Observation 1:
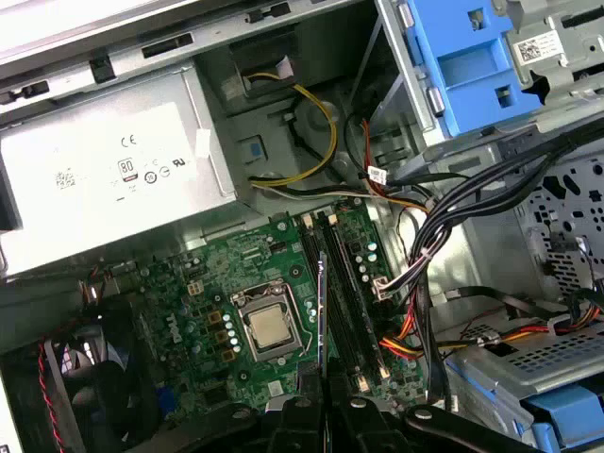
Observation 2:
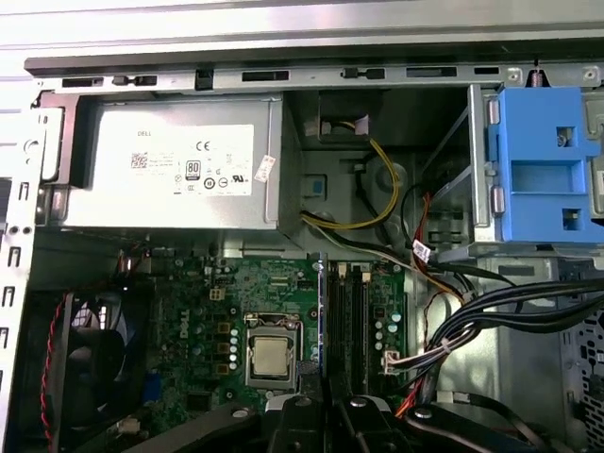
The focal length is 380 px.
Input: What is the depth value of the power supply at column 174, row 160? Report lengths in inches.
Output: The depth is 8.7 in.
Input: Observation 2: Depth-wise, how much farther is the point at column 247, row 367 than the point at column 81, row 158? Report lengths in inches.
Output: Just about 4.2 in.
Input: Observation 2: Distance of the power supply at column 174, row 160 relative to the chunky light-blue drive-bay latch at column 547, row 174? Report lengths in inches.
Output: They're about 8.1 in apart.
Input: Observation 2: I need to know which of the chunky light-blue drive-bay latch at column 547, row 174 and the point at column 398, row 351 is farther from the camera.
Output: The point at column 398, row 351 is the farther one.
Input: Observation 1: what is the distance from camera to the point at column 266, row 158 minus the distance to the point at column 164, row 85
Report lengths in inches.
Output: Just about 5.3 in.
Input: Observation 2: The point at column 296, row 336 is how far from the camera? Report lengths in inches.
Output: Somewhere near 13.1 in.
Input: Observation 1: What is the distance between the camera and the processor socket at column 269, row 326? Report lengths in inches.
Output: The processor socket at column 269, row 326 sits about 13.2 in away.
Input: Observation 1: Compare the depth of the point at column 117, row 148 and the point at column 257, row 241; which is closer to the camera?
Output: That's the point at column 117, row 148.
